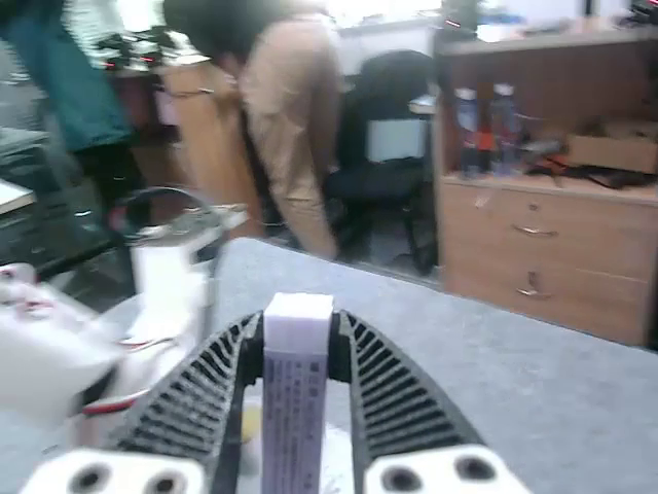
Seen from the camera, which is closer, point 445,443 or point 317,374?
point 445,443

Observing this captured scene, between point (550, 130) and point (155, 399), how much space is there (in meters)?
1.278

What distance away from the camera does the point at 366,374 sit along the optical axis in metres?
0.104

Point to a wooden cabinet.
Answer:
(535, 258)

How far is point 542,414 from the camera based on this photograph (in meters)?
0.389

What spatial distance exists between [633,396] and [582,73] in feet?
3.072

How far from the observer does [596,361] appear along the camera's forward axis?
1.400 ft

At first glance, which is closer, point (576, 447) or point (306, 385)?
point (306, 385)

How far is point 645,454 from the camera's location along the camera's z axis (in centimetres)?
34.4

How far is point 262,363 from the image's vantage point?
12.5 centimetres

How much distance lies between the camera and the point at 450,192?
4.111ft

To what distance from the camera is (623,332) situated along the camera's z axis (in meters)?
1.171

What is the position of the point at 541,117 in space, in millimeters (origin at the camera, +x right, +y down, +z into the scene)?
(548, -312, 1178)

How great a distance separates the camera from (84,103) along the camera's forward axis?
1.785 meters

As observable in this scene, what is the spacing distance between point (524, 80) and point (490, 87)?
7.9cm

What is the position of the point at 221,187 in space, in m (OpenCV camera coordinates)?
(-0.407, -0.217, 1.872)

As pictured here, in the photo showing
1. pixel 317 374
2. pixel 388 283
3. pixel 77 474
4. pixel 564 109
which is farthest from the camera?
pixel 564 109

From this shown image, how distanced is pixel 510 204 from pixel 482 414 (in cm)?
88.6
